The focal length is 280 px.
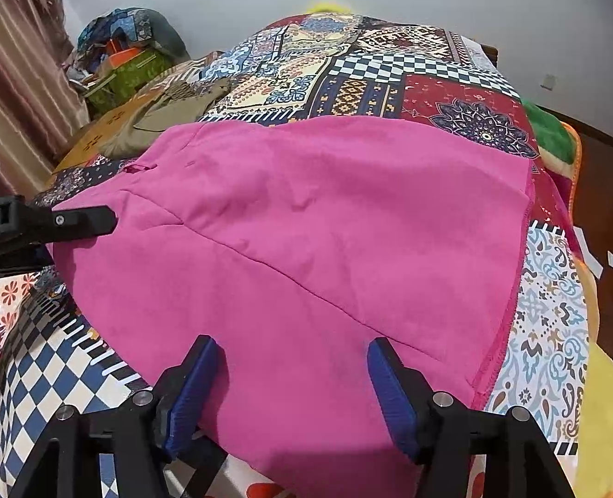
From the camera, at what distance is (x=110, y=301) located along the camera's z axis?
0.119 m

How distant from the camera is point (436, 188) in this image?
0.484 feet

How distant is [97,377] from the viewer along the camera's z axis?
0.093m

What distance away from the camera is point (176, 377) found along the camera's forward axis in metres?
0.076

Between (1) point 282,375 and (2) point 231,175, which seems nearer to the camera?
(1) point 282,375

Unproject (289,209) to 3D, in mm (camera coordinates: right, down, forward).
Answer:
(-9, -22, 154)

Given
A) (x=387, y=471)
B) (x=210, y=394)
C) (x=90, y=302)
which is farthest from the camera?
(x=90, y=302)

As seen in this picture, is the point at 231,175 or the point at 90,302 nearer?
the point at 90,302

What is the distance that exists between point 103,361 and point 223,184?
4.65 inches

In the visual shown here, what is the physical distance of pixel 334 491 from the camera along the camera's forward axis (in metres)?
0.071

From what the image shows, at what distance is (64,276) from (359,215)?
6.94 inches

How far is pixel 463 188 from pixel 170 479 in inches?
7.89

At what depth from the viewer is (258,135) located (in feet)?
0.653

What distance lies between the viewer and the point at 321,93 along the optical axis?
27.3cm

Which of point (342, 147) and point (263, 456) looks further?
point (342, 147)

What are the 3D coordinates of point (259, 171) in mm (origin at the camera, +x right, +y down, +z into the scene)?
(-28, -48, 169)

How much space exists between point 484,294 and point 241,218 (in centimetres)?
13.0

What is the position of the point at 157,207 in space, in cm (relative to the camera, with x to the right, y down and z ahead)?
(-9.1, -2.7, 15.6)

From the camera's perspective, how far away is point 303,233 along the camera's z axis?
0.469ft

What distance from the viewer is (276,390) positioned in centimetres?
9.8

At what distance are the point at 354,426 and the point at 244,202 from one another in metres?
0.125

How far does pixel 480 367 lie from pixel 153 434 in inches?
4.79

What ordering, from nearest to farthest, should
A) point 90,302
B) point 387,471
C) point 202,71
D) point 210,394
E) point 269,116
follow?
point 387,471 → point 210,394 → point 90,302 → point 269,116 → point 202,71
